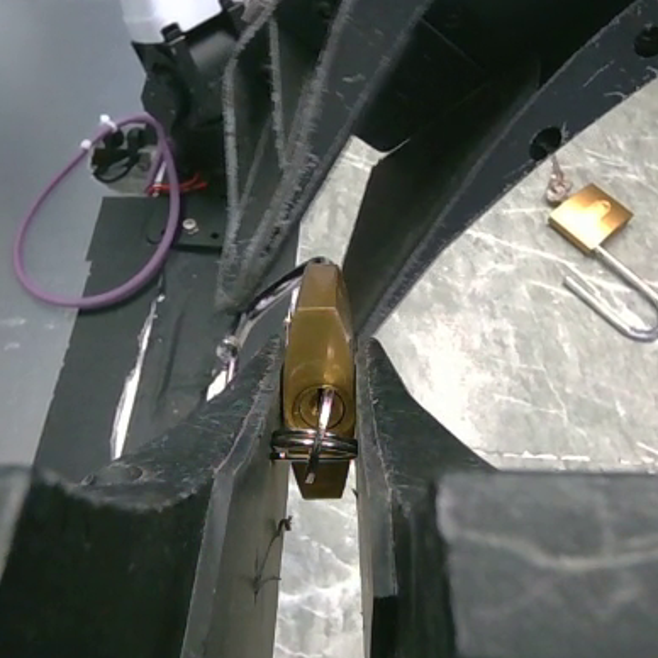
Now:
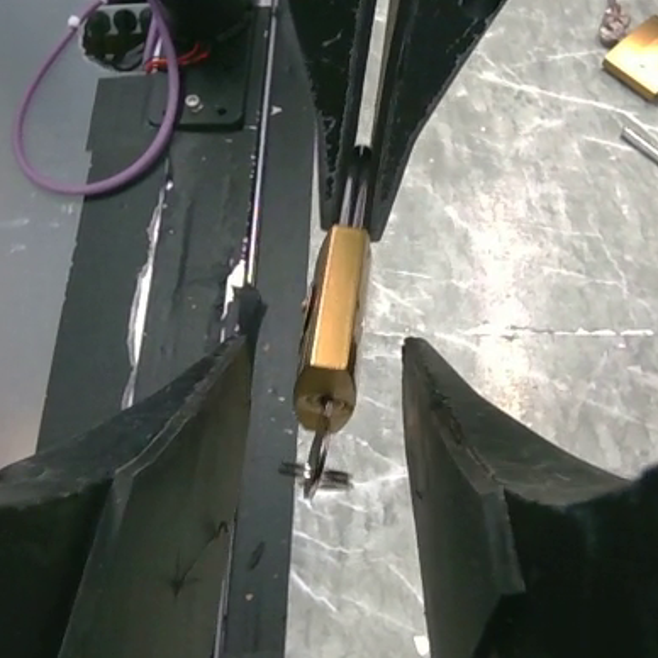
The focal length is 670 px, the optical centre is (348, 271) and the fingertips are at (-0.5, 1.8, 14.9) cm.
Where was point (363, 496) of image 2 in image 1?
[325, 601]
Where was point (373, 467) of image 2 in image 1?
[335, 573]
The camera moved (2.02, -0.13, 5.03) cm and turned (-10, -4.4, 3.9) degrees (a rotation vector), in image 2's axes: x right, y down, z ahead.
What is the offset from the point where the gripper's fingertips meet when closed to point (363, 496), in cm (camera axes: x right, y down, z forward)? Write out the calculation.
Same point in image 1: (325, 601)
Lens distortion: small, but there's too little parallax to triangulate reliably
Depth by eye ≈ 37.7 cm
Right of the camera = (x − centre x) × depth ÷ focal length = (363 − 348) × 37.7 ÷ 670 = 0.8 cm
Down from the camera = (y − centre y) × depth ÷ focal length = (496 − 271) × 37.7 ÷ 670 = 12.7 cm
From the fingertips = (right, down, depth) − fingertips = (0.8, 12.7, 37.7) − (-0.5, 1.8, 14.9) = (1.3, 10.9, 22.8) cm
Between the fingers? no
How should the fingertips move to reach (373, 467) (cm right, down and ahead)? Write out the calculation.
Same point in image 1: (335, 573)
Lens distortion: small
Corrected for the turn = (335, 573) rotated by (10, 4.4, -3.9) degrees = (401, 440)
Parallax in x = 401 − 373 = 28 px
Pixels from centre = 401 − 348 = 53 px
Depth = (focal length × move right − pixels from centre × move ahead) ÷ parallax = (670 × 2.02 − 53 × 5.03) ÷ 28 = (1353.4 − 266.59) ÷ 28 = 1086.81 ÷ 28 = 38.8 cm
Right of the camera = (x − centre x) × depth ÷ focal length = (373 − 348) × 38.8 ÷ 670 = 1.4 cm
Down from the camera = (y − centre y) × depth ÷ focal length = (467 − 271) × 38.8 ÷ 670 = 11.4 cm
From the fingertips = (right, down, depth) − fingertips = (1.4, 11.4, 38.8) − (-0.5, 1.8, 14.9) = (1.9, 9.6, 23.9) cm
Between the fingers? no
